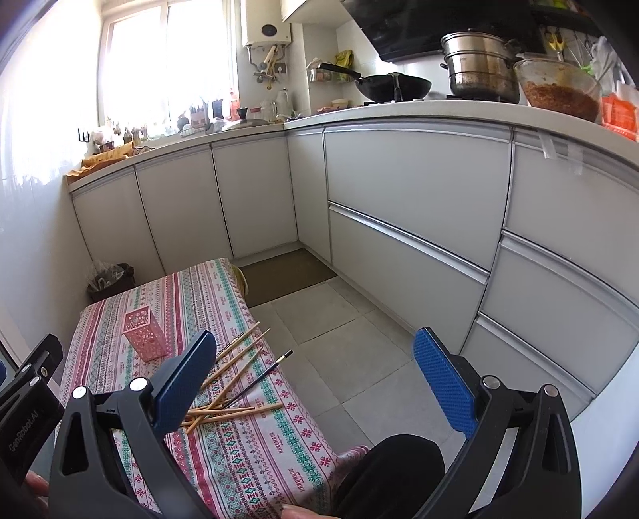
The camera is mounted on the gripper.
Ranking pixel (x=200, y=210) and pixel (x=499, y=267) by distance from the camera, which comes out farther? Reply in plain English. Seen from the camera, of pixel (x=200, y=210) and pixel (x=499, y=267) the further one is pixel (x=200, y=210).
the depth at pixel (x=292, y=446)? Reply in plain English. The estimated depth of pixel (x=292, y=446) from the camera is 11.4 in.
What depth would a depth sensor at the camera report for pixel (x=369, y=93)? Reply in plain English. From the lens, pixel (x=369, y=93) is about 31.7 in away.
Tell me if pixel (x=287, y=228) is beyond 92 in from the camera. no
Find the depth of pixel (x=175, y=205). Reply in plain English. In this image, the depth of pixel (x=175, y=205) is roughly 41.3 in.
